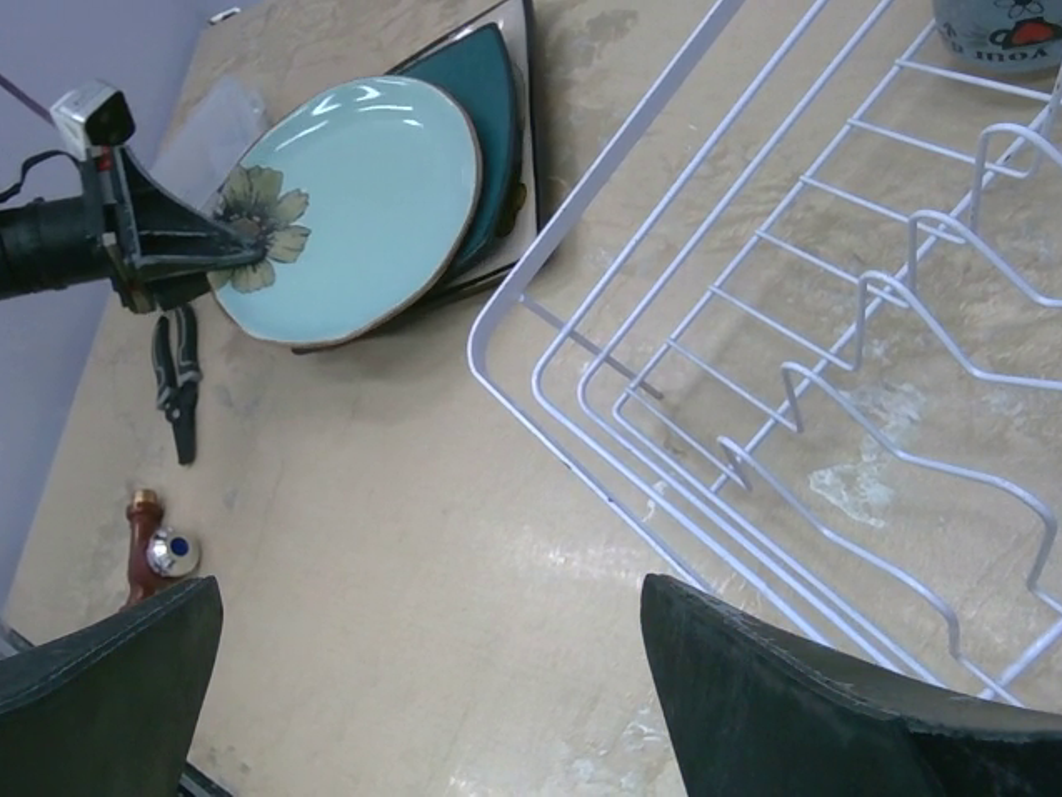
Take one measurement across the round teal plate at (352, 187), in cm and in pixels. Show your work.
True span ~ 20.3 cm
Edge pixels: (222, 304), (468, 120)
Span in pixels = sqrt((468 - 222)**2 + (304 - 120)**2) = 307 px
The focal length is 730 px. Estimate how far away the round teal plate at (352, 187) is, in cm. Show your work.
Depth = focal length * true span / span in pixels = 730 * 20.3 / 307 = 48.3 cm
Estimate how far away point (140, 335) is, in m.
0.729
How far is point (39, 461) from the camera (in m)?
0.779
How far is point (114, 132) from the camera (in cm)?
51.0
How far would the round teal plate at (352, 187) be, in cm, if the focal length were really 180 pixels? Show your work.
Depth = focal length * true span / span in pixels = 180 * 20.3 / 307 = 11.9 cm
